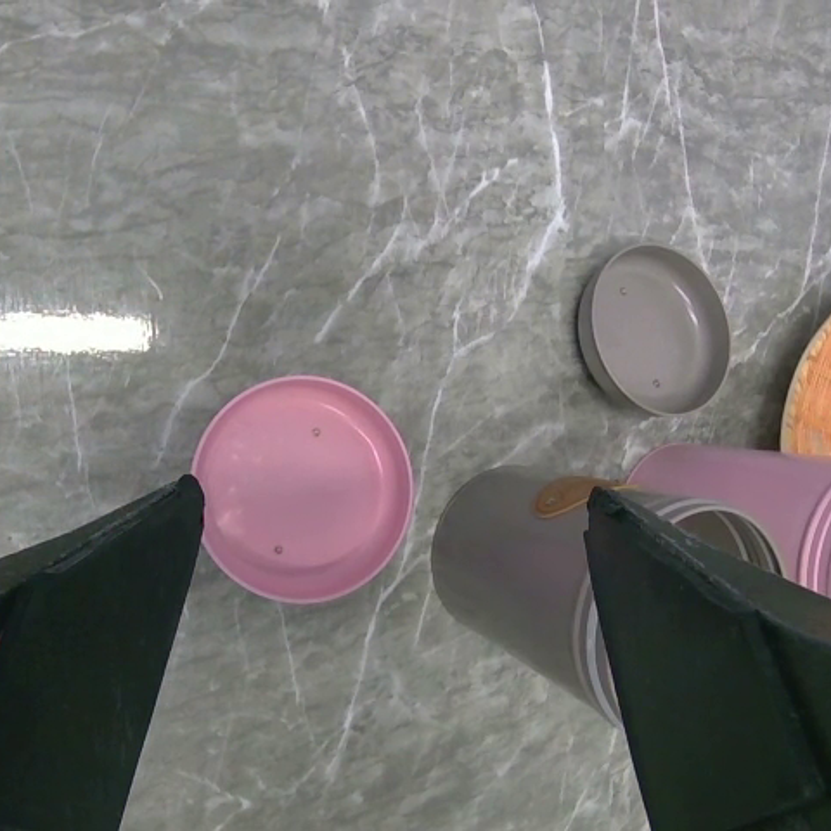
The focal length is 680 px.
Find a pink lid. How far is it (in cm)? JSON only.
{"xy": [303, 471], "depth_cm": 35.5}
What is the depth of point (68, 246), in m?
0.31
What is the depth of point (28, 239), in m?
0.31
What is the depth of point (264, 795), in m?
0.36
